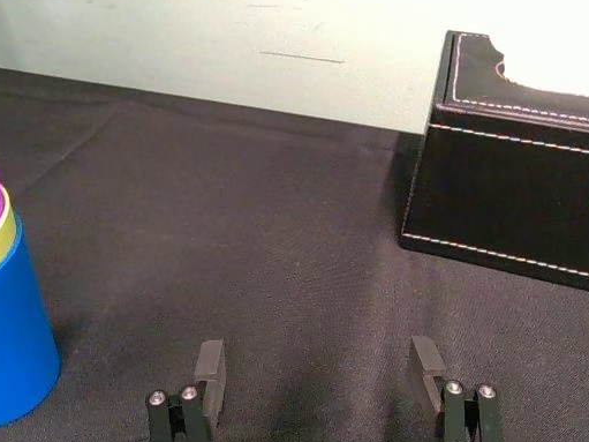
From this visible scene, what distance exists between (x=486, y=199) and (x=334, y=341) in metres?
0.110

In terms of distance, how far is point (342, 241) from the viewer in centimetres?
28.5

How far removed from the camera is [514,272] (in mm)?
267

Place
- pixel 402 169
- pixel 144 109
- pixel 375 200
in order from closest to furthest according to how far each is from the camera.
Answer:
pixel 375 200 < pixel 402 169 < pixel 144 109

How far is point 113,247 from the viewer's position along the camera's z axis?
274 mm

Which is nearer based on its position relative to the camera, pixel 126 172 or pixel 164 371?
pixel 164 371

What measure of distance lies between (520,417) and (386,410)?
5.9 cm

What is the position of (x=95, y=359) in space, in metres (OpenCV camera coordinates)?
(-0.095, 0.066, 0.215)

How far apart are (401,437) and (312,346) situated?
2.25 inches

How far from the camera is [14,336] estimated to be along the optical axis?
16.6 cm

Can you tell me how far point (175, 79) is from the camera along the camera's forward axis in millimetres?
727

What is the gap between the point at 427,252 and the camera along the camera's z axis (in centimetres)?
27.7

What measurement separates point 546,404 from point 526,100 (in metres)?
0.144

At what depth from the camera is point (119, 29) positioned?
0.701 metres

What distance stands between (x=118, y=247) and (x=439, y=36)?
48.4 centimetres

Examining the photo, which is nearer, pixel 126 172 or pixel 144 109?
pixel 126 172

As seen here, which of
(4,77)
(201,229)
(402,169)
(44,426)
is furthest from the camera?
(4,77)

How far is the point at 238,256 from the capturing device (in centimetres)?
27.2

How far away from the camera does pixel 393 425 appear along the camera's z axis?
0.643ft

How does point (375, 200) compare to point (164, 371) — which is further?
point (375, 200)

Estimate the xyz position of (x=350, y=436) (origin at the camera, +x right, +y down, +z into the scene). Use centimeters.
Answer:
(2.4, 9.1, 19.2)

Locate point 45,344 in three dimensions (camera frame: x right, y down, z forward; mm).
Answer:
(-105, 52, 189)

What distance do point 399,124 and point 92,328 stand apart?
53.9 centimetres
